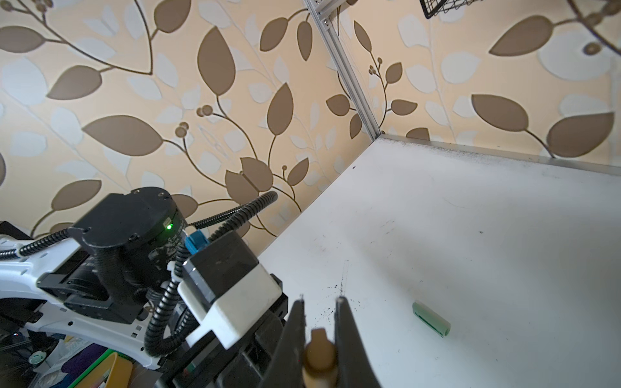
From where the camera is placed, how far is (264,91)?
0.67 metres

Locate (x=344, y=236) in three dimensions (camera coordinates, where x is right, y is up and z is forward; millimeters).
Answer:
(70, -118, 568)

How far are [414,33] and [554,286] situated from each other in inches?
19.49

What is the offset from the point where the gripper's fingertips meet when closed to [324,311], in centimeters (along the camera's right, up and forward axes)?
(1.3, -19.2, 36.2)

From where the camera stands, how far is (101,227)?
0.15 metres

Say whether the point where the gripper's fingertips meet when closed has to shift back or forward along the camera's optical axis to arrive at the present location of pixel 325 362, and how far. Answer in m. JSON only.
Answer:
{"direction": "back", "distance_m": 0.026}

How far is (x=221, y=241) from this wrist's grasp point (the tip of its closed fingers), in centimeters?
6.3

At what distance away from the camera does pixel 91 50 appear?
49.0 cm

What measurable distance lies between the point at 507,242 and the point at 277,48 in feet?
2.32

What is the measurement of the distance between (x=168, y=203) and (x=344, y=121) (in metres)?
0.72

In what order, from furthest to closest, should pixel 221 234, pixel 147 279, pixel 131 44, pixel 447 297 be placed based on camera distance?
pixel 131 44 > pixel 447 297 > pixel 147 279 > pixel 221 234

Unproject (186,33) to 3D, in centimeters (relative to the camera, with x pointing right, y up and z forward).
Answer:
(-33.6, 36.9, 55.1)

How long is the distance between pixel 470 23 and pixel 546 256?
380 millimetres

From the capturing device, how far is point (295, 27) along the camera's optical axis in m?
0.66

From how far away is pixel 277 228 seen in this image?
817 millimetres

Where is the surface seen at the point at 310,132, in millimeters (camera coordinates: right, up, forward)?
(-29, 186, 768)

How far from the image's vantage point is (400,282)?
409 mm

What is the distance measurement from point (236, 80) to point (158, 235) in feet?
1.91

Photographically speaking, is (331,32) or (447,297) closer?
(447,297)

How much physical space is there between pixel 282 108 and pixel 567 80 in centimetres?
62.9

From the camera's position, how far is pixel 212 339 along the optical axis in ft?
0.52

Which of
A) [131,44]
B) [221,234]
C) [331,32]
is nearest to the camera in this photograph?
[221,234]

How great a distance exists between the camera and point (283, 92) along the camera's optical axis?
692 millimetres

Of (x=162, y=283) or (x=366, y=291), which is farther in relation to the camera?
(x=366, y=291)

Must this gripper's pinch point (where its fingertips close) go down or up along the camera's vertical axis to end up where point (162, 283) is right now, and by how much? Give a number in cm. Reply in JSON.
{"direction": "down", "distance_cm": 2.1}

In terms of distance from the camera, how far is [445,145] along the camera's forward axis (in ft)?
1.97

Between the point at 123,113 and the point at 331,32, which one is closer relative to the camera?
the point at 123,113
